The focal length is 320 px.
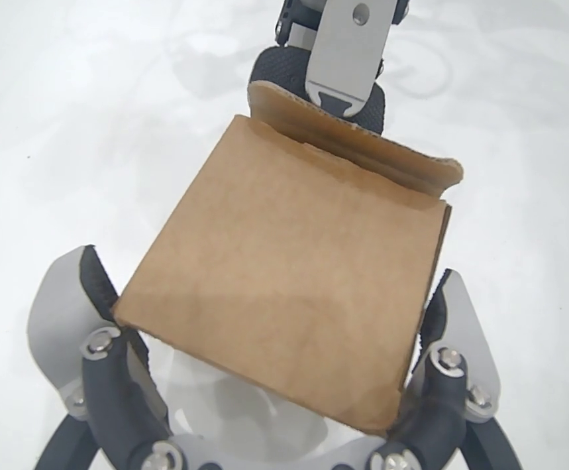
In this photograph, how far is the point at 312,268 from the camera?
9.8cm

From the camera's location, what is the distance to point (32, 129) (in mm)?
203

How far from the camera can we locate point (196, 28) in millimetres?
262

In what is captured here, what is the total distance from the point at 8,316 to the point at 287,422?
0.496 feet

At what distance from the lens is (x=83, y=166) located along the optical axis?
0.20m

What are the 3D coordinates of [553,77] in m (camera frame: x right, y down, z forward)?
(0.253, -0.149, 0.294)

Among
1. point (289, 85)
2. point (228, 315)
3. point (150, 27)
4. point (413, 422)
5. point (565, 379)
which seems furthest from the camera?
point (150, 27)

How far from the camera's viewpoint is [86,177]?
0.19m

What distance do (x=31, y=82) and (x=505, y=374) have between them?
359mm

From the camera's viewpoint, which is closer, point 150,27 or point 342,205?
point 342,205

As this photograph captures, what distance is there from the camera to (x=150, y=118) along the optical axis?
0.22m

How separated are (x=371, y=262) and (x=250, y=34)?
245 millimetres

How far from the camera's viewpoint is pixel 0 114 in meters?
0.21

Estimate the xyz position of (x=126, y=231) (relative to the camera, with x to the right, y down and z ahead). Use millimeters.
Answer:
(-90, -2, 180)

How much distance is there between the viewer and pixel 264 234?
0.10 metres

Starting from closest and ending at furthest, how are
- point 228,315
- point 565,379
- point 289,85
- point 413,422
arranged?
point 413,422 → point 228,315 → point 289,85 → point 565,379

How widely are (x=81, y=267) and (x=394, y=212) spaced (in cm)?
10.0

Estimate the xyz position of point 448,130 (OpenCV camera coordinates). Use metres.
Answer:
(0.125, -0.080, 0.245)

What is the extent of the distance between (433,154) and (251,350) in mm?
208

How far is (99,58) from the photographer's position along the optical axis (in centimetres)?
23.7

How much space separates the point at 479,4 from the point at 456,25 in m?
0.06

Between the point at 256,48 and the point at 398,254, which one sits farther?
the point at 256,48

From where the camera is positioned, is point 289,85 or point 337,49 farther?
point 289,85
